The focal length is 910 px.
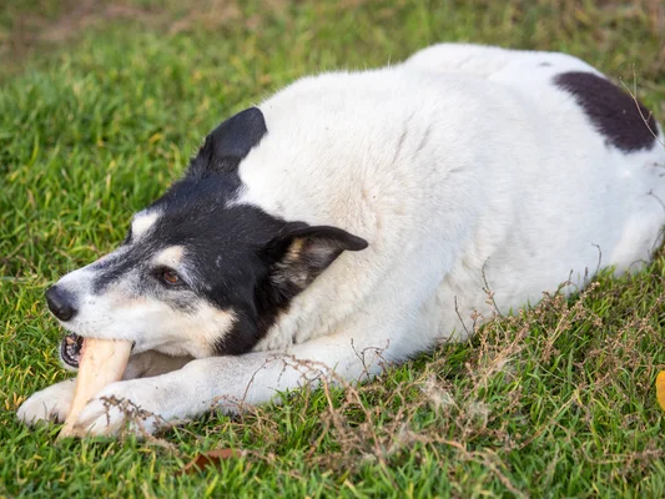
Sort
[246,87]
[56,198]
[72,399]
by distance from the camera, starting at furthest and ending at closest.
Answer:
1. [246,87]
2. [56,198]
3. [72,399]

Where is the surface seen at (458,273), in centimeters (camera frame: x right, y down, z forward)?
(61, 12, 440)

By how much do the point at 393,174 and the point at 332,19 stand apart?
4.22 metres

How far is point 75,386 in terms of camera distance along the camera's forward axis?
13.0 ft

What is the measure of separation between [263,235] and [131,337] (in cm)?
72

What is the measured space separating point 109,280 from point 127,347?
1.00ft

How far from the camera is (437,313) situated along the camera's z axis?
4.42 m

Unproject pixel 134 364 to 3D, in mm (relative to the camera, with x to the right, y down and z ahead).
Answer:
(-923, 537, 4227)

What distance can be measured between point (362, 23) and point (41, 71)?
2756mm

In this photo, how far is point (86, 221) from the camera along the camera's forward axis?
532cm

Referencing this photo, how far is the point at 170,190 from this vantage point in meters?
4.21

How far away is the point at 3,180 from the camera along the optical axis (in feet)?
18.4

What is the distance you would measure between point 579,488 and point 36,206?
3.51 m

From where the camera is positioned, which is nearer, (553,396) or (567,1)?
(553,396)

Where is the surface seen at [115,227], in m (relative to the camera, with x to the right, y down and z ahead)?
(-1.28, -0.13, 5.33)

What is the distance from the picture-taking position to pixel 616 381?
4.16 meters

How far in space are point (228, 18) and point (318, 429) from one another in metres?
5.07

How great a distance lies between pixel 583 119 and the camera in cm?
498

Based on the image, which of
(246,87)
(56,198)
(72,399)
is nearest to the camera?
(72,399)

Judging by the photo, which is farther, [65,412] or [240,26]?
[240,26]

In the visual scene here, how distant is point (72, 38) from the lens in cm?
781

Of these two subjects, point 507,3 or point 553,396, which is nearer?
point 553,396

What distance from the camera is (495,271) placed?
453 cm
